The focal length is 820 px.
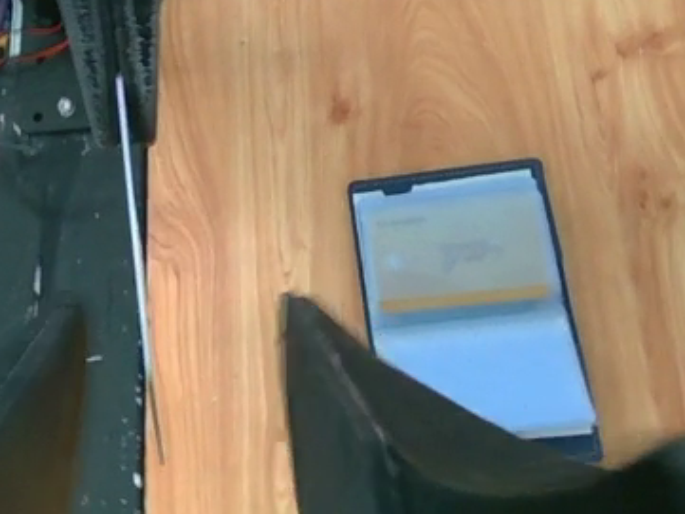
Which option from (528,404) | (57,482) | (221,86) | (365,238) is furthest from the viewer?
(221,86)

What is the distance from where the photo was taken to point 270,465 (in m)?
0.437

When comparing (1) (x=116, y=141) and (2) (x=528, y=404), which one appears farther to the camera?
(2) (x=528, y=404)

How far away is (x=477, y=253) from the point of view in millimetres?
447

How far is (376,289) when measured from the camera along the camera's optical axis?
445mm

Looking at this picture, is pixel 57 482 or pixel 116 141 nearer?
pixel 57 482

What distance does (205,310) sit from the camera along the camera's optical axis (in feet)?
1.495

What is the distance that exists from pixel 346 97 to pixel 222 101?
73 millimetres

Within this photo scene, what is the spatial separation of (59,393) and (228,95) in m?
0.402

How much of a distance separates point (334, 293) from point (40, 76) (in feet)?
0.748

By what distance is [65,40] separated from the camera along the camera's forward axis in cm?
48.6

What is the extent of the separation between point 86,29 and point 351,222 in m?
0.333

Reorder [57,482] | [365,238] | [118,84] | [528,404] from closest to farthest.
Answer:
1. [57,482]
2. [118,84]
3. [528,404]
4. [365,238]

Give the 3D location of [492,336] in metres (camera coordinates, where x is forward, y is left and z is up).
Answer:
(0.435, -0.073, -0.040)

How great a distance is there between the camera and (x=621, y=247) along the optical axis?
45.5cm

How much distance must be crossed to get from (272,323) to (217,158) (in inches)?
4.06

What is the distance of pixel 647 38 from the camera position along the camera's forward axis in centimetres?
47.9

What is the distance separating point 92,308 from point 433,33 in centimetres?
25.5

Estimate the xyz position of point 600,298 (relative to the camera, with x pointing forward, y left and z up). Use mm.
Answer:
(449, -129, -20)

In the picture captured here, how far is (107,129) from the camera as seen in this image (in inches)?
5.85

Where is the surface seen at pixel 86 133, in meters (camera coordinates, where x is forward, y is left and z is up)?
(0.476, 0.156, 0.075)

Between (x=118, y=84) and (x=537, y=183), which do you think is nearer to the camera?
(x=118, y=84)

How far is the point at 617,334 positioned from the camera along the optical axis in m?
0.445
